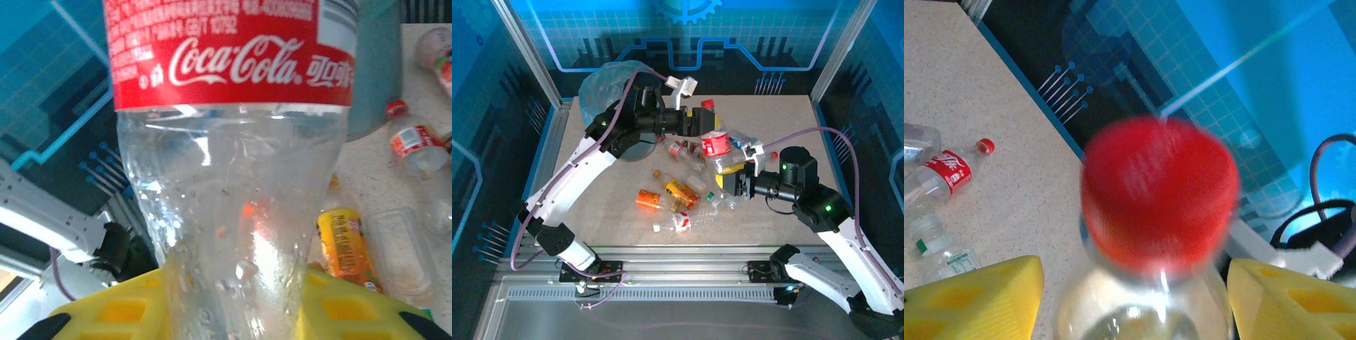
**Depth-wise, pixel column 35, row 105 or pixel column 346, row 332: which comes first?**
pixel column 346, row 332

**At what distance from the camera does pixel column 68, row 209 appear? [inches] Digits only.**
16.8

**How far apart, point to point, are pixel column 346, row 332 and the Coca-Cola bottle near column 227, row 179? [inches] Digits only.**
1.5

